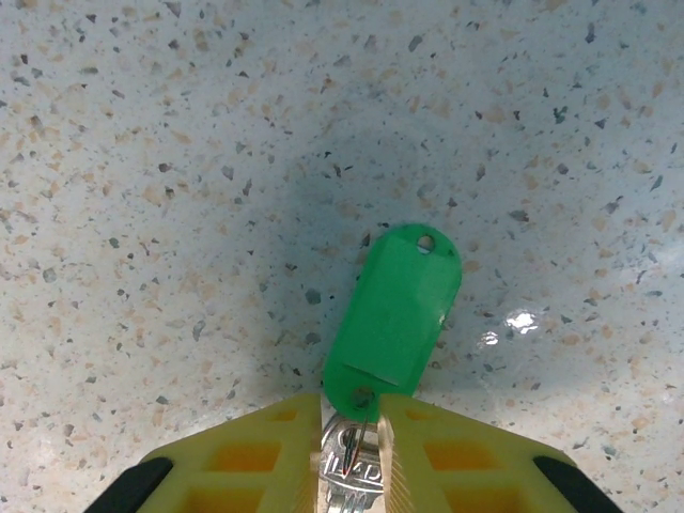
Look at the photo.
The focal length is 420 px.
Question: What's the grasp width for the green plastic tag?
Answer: 2.1cm

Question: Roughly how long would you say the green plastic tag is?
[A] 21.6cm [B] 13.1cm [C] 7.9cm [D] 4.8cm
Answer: D

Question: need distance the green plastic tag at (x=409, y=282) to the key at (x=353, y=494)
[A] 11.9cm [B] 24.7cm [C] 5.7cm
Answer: C

